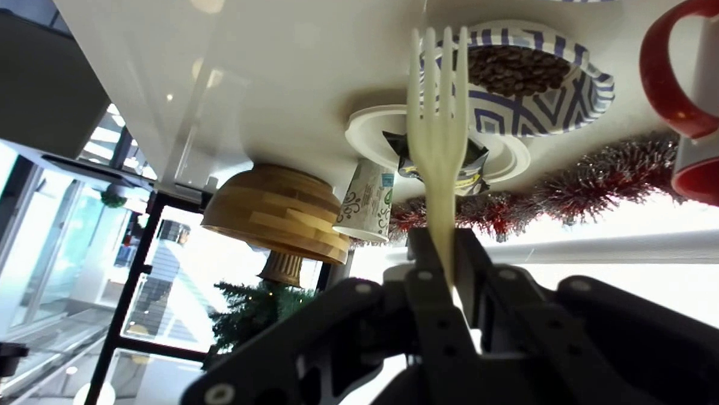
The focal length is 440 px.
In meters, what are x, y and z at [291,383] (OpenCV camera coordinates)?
(-0.013, 0.036, 0.087)

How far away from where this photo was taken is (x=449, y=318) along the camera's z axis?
0.099m

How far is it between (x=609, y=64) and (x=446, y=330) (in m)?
0.318

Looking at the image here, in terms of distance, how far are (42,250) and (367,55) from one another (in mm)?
5359

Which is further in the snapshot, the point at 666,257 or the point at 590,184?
the point at 666,257

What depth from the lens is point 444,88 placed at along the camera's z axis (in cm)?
17.6

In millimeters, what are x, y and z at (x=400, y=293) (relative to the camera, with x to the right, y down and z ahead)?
(12, 26, 126)

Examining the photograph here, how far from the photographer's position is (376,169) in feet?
2.159

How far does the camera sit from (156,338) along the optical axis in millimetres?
1558

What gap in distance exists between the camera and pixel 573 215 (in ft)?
1.721

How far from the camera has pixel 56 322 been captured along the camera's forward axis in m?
4.808

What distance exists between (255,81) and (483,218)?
396 mm

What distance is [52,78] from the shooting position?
1.353 m

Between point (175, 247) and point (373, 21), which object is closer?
point (373, 21)

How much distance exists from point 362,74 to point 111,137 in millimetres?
1929

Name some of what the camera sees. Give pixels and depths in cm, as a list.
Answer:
- fork (438, 139): 17.5 cm

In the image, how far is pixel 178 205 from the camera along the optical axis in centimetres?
157.7

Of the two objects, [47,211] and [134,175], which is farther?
[47,211]
